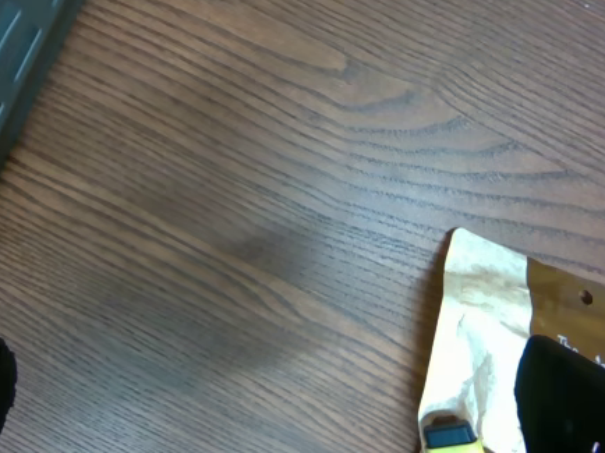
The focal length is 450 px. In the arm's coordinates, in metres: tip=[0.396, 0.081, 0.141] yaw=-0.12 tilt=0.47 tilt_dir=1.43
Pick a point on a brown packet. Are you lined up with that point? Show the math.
Brown packet: at (513, 298)
Where the gripper would land: (251, 271)
Gap right in the picture ≈ 0.129 m
Gap up in the picture ≈ -0.011 m
Picture right, in the arm's axes = (cos(yaw), sin(yaw)) = (cos(-0.12), sin(-0.12)) = (0.993, -0.120)
Picture up, in the arm's axes = (-sin(yaw), cos(yaw)) = (0.120, 0.993)
Move = gap right × picture right + gap up × picture up = 0.129 × (0.993, -0.120) + (-0.011) × (0.120, 0.993) = (0.127, -0.026) m
Target = tip + move = (0.396, 0.081) + (0.127, -0.026) = (0.523, 0.055) m
Distance to move = √(0.127² + (-0.026)²) = 0.130 m
Lined up (within 0.02 m)? 0.130 ≥ 0.02, so no
